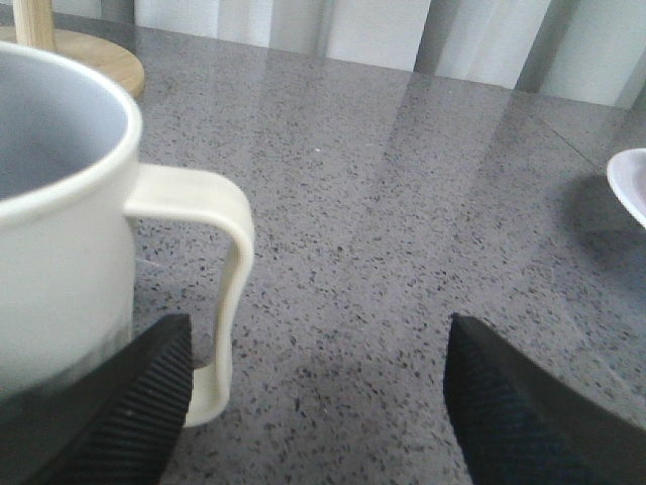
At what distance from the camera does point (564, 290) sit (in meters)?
0.25

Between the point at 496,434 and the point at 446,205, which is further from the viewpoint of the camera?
the point at 446,205

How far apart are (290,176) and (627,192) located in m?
0.19

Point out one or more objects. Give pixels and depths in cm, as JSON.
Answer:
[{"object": "cup", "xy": [61, 232], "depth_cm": 8.4}]

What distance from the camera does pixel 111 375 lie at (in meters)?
0.08

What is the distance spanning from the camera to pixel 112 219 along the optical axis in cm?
9.5

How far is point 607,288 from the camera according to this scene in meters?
0.26

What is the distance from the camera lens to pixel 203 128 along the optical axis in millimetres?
323

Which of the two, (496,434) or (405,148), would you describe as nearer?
(496,434)

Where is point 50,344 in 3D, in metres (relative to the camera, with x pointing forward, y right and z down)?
(0.095, -0.052, 0.021)

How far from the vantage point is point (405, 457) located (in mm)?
159

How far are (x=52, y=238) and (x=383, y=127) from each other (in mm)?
324

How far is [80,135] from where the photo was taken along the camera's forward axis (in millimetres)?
124

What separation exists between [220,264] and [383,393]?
89 mm

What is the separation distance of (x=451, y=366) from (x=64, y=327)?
0.269 ft

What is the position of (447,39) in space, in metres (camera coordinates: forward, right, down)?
(0.521, 0.127, -0.201)

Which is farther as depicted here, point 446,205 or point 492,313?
point 446,205

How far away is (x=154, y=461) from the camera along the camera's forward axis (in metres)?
0.09
